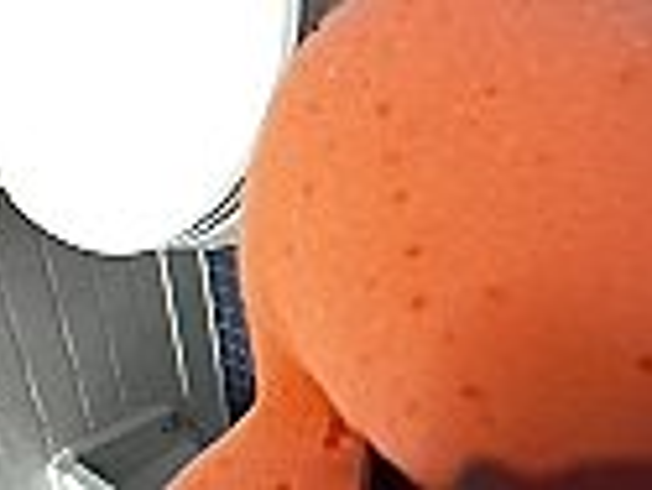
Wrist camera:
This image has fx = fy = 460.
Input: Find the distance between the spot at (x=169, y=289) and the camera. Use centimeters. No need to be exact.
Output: It's roughly 109 cm from the lens.
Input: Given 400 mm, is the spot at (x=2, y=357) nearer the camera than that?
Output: Nope
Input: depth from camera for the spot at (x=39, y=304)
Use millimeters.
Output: It's 881 mm away.
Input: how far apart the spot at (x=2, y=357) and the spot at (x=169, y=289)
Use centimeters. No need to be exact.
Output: Looks like 35 cm.
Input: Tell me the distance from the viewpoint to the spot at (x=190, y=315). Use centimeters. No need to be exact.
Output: Estimated at 112 cm.
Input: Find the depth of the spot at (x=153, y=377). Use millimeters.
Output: I'd say 1113 mm.
